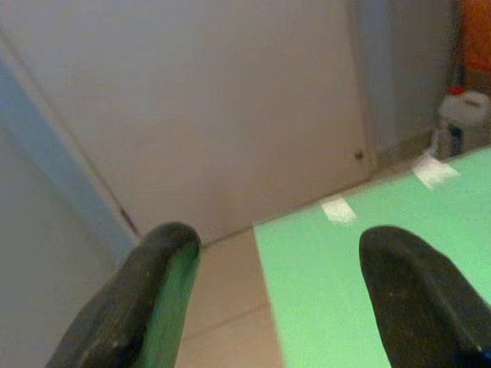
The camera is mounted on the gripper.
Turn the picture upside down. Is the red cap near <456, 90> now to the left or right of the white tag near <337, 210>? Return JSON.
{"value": "left"}
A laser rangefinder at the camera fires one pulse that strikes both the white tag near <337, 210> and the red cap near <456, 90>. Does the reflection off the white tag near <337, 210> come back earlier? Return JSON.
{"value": "yes"}
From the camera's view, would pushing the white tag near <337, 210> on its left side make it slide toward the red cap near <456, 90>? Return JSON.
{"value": "yes"}
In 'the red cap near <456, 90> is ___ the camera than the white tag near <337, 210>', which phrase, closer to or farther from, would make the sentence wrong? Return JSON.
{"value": "closer to"}
